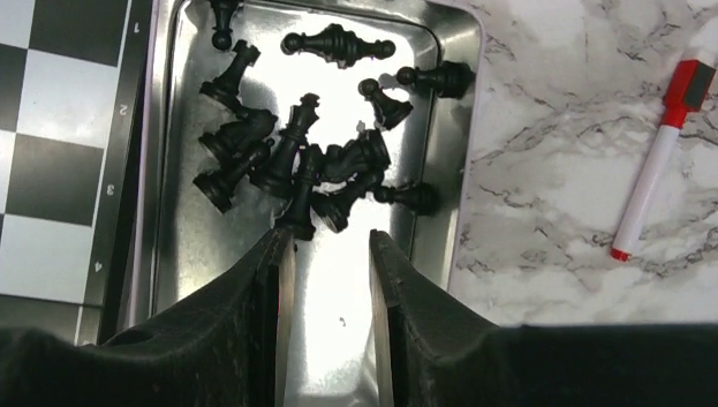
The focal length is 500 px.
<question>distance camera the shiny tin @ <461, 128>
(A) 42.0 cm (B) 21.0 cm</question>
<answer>(B) 21.0 cm</answer>
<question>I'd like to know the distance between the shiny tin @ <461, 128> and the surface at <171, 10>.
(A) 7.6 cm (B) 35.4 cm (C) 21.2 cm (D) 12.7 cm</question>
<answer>(D) 12.7 cm</answer>
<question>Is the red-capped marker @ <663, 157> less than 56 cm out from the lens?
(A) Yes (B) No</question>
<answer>(A) Yes</answer>
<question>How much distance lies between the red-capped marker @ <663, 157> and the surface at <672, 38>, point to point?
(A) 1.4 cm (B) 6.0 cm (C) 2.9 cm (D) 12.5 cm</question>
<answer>(B) 6.0 cm</answer>
